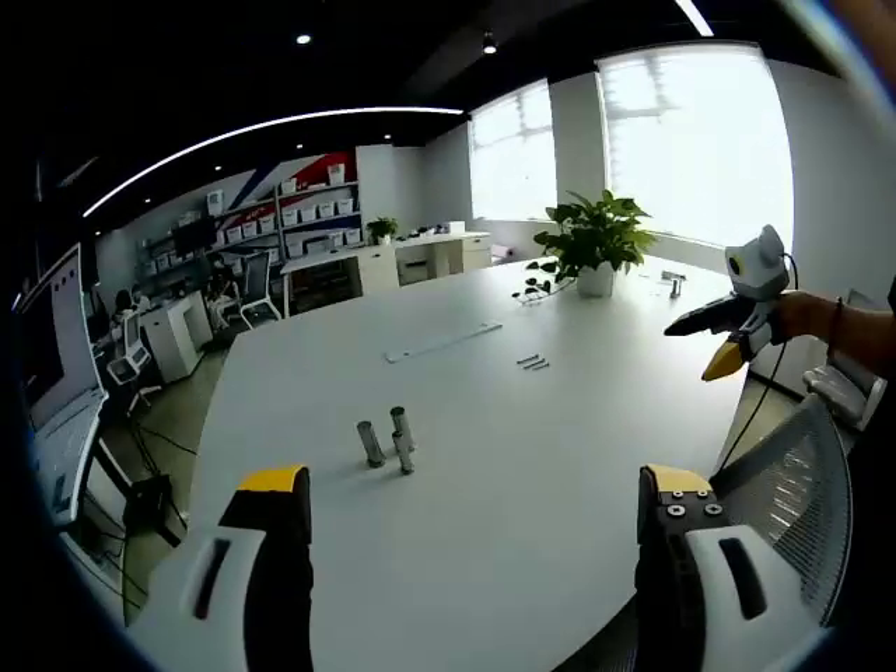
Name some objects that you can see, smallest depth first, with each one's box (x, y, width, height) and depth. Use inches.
1. metal cylinder: [392, 431, 22, 44]; 12.5 in
2. metal cylinder: [357, 421, 28, 47]; 13.7 in
3. metal cylinder: [391, 406, 25, 46]; 13.8 in
4. potted green plant: [528, 189, 127, 108]; 32.2 in
5. white office chair: [239, 252, 44, 77]; 73.2 in
6. potted green plant: [367, 217, 31, 28]; 127.7 in
7. white storage bin: [242, 220, 16, 19]; 151.0 in
8. white storage bin: [328, 164, 18, 21]; 170.0 in

